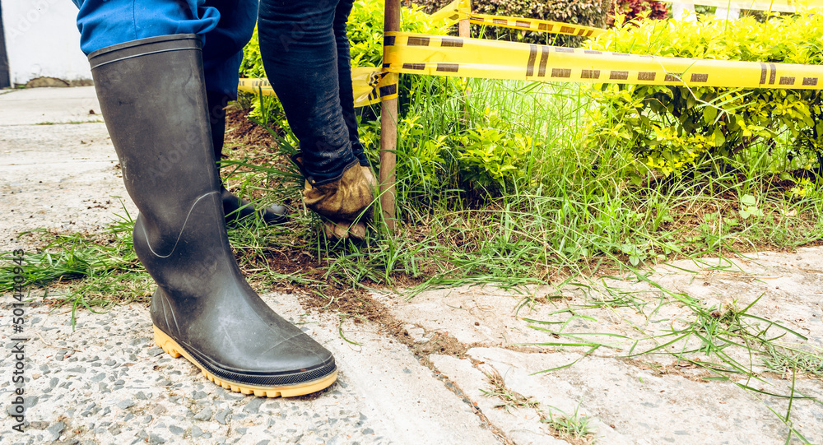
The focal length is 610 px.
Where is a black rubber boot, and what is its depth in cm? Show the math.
Location: (192, 224)
Edge pixels: (123, 44), (259, 395)
Span in pixels = sqrt((259 - 123)^2 + (395 - 44)^2) = 376 px
Real span: about 40.3 cm
Distance = focal length * real span / span in pixels = 610 * 40.3 / 376 = 65.4 cm
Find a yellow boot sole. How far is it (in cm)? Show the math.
Location: (242, 387)
Edge pixels: (155, 342), (327, 387)
Span in pixels = sqrt((327 - 155)^2 + (387 - 342)^2) = 178 px
Real span: about 18.6 cm
Distance = focal length * real span / span in pixels = 610 * 18.6 / 178 = 63.7 cm
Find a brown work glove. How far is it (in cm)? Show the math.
Location: (343, 202)
Edge pixels: (326, 235), (369, 168)
Span in pixels = sqrt((369 - 326)^2 + (235 - 168)^2) = 80 px
Real span: about 11.7 cm
Distance = focal length * real span / span in pixels = 610 * 11.7 / 80 = 89.2 cm
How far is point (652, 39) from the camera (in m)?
1.154
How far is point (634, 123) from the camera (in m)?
1.170
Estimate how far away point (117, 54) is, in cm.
62.1
